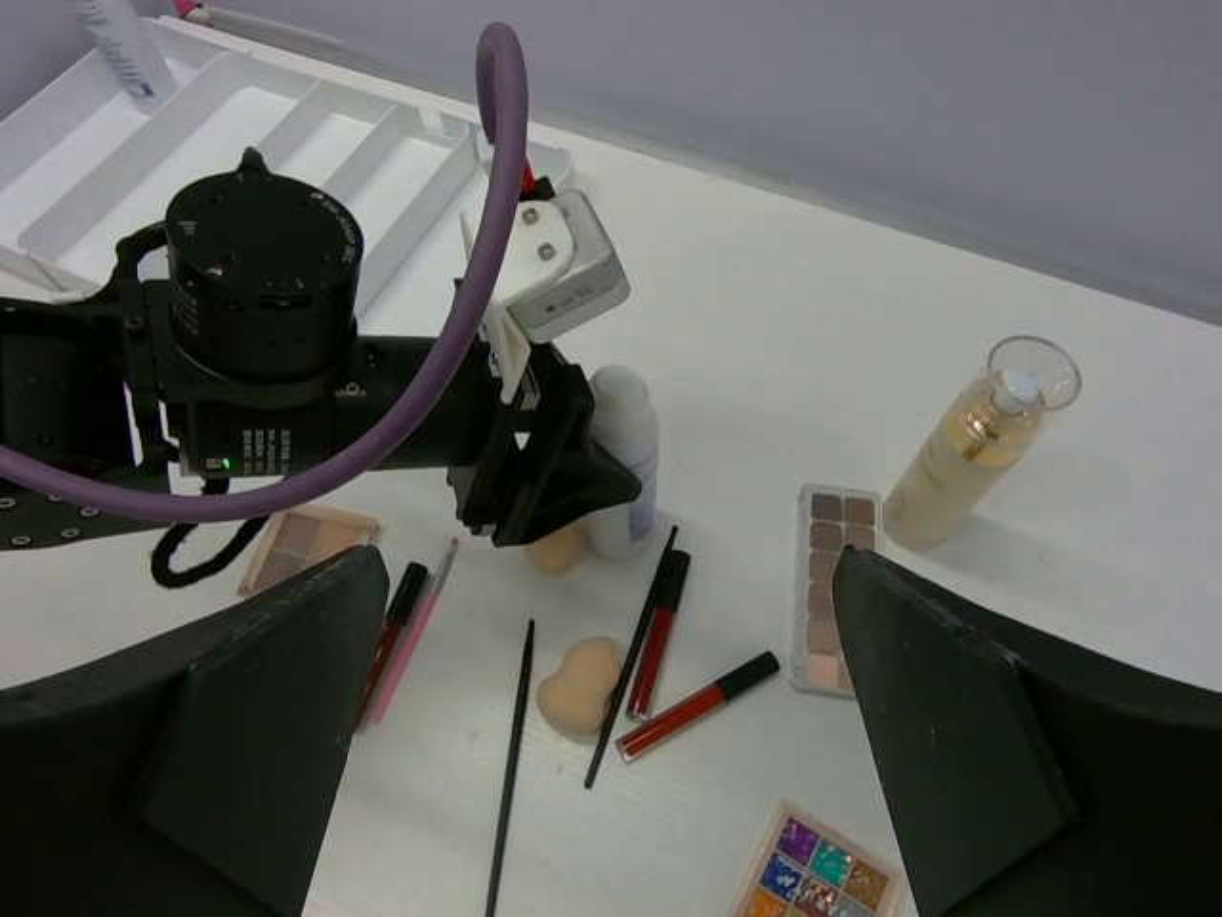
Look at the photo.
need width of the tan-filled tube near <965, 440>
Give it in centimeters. Looks like 4.1 centimeters.
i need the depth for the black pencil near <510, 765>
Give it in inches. Roughly 16.1 inches.
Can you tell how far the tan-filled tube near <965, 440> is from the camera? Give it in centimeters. 36.8 centimeters or so.
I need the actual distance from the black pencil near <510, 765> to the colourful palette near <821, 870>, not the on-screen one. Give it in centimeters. About 17.0 centimeters.
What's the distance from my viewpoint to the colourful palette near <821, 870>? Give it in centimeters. It's about 38.1 centimeters away.
